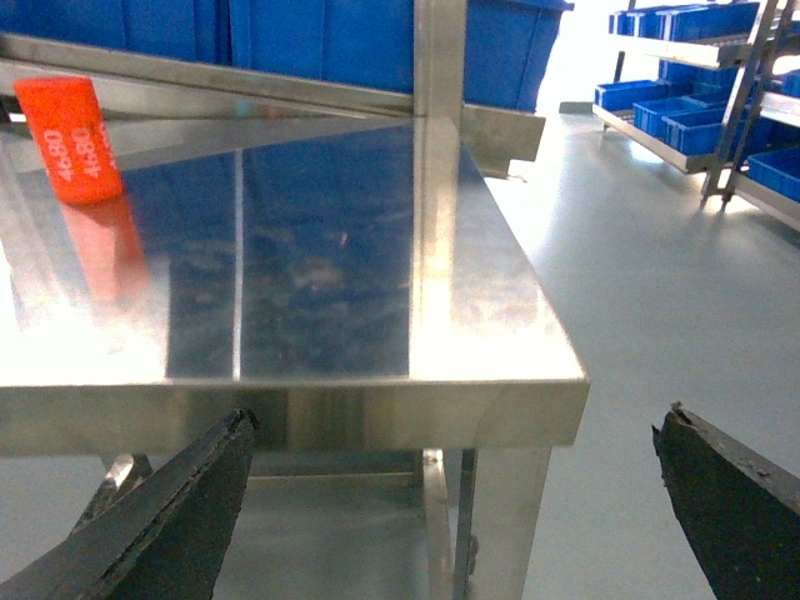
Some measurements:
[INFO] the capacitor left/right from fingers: 25 centimetres to the left
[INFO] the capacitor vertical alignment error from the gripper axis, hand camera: 1 centimetre up
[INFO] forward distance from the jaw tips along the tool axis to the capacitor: 29 centimetres
